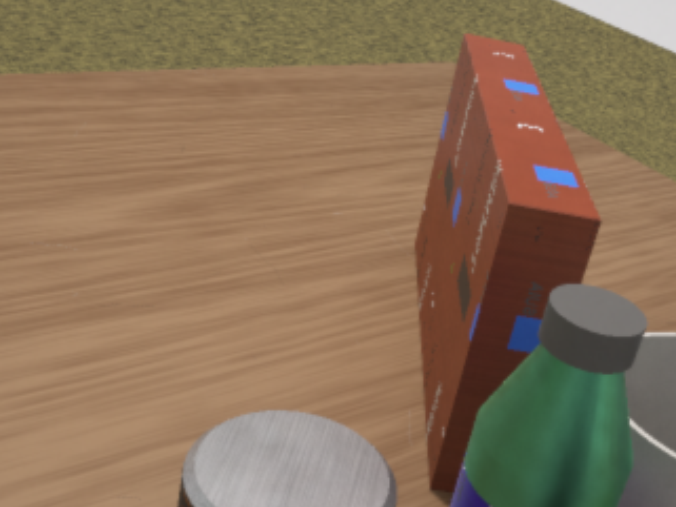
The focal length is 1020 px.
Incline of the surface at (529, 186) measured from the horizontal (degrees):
0°
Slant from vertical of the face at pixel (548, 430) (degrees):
22°
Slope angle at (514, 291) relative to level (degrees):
90°
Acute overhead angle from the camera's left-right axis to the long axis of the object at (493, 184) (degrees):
88°
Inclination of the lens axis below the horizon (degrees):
27°
